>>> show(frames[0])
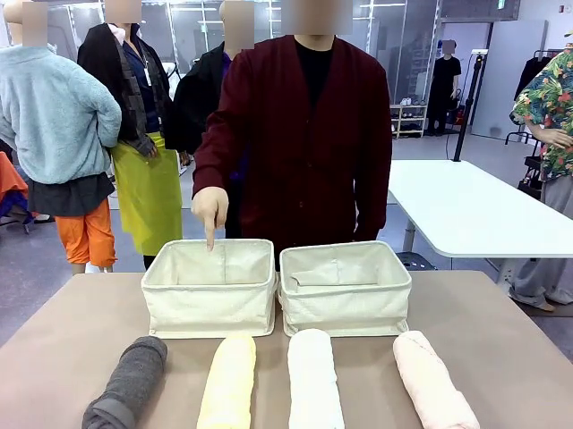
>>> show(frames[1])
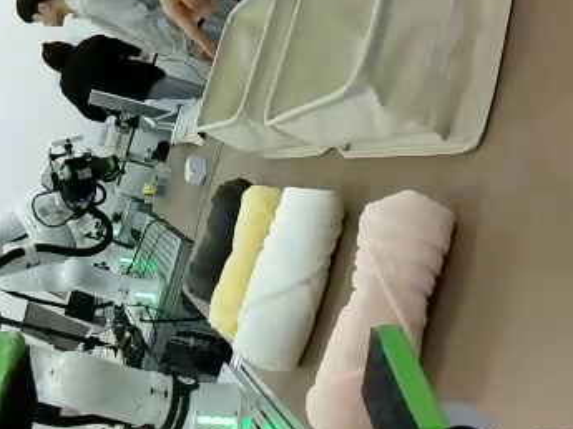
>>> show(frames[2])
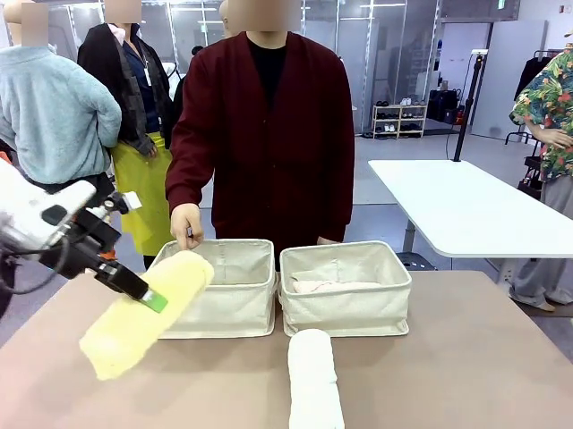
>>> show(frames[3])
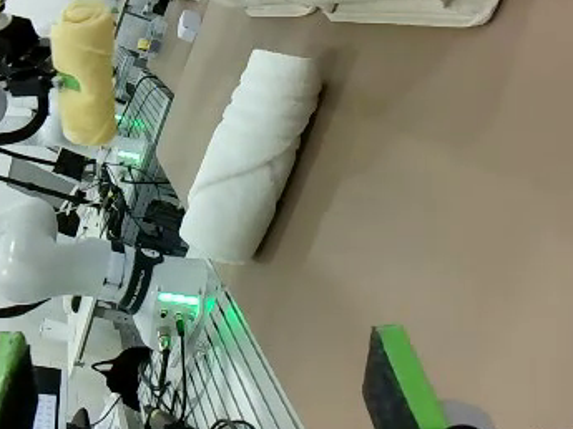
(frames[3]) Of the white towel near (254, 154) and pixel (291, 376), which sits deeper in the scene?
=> the white towel near (254, 154)
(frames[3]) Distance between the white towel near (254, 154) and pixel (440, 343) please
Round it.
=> 0.28 m
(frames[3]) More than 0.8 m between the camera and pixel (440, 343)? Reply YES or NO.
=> NO
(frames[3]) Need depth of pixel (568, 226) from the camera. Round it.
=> 0.29 m
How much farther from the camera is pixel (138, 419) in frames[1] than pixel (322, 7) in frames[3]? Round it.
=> 0.49 m
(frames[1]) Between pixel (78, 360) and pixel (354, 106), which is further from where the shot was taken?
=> pixel (78, 360)
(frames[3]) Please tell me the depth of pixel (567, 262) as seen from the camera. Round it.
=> 0.28 m
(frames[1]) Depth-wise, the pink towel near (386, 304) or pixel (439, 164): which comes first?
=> the pink towel near (386, 304)
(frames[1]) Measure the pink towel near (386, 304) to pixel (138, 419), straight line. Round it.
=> 0.77 m
